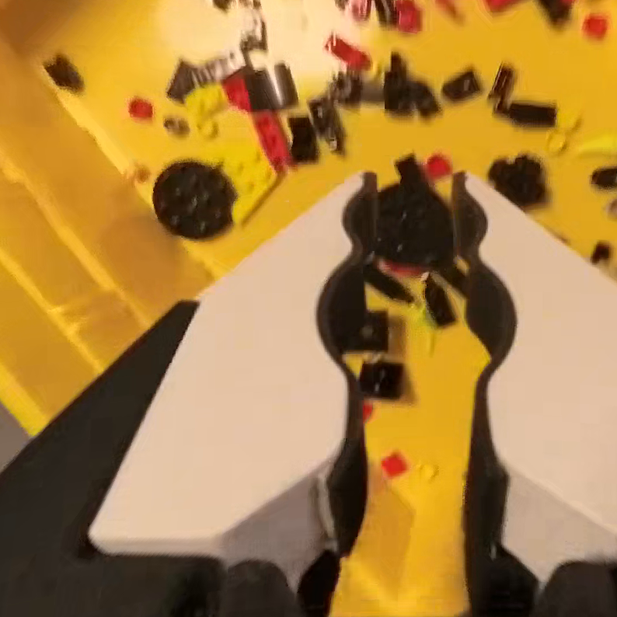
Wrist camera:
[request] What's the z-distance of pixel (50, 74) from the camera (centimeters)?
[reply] Approx. 26 cm.
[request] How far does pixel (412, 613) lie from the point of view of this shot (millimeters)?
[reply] Approx. 209 mm.
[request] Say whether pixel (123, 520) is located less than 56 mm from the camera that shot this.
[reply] No.
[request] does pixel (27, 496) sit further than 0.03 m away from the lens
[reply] Yes.
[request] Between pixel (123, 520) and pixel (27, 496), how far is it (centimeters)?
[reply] Approx. 1 cm.
